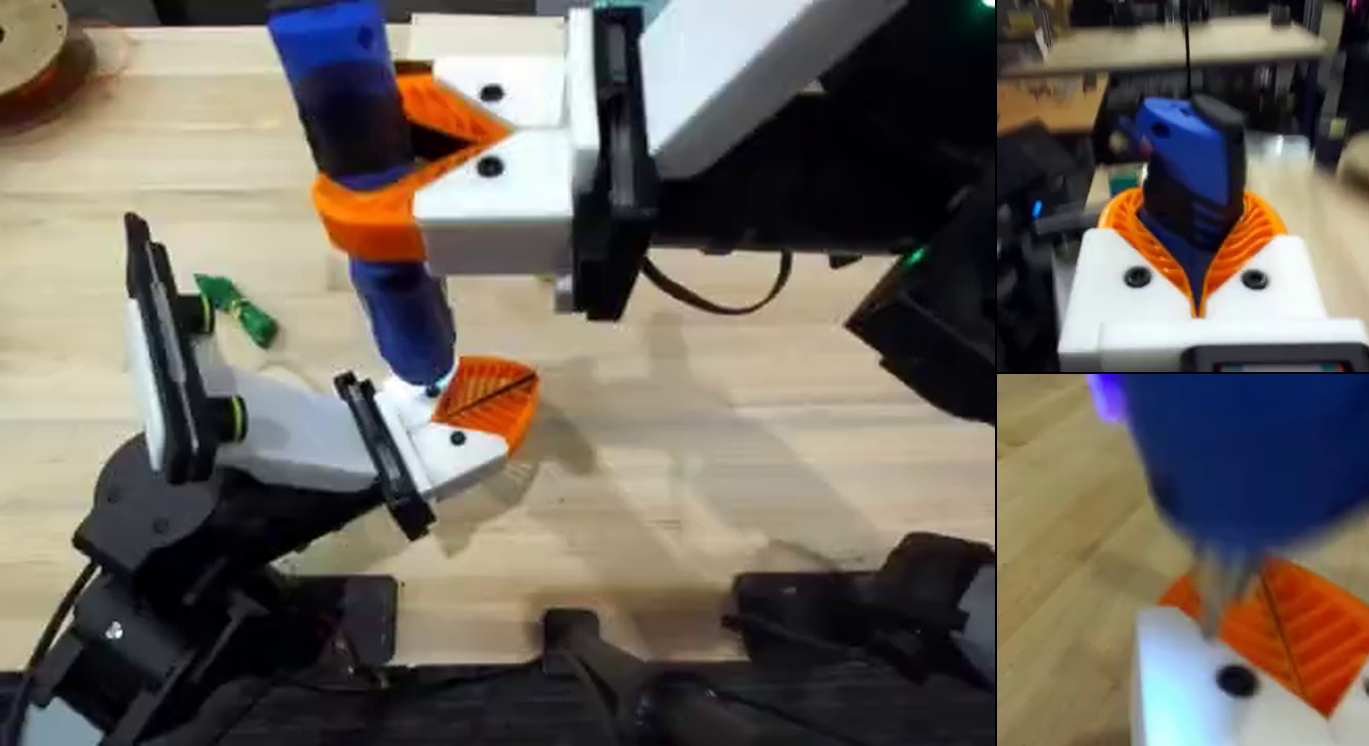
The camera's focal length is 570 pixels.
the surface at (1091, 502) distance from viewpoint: 49.9 centimetres
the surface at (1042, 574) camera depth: 41.0 centimetres
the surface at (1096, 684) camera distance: 34.9 centimetres
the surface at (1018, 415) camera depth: 59.1 centimetres
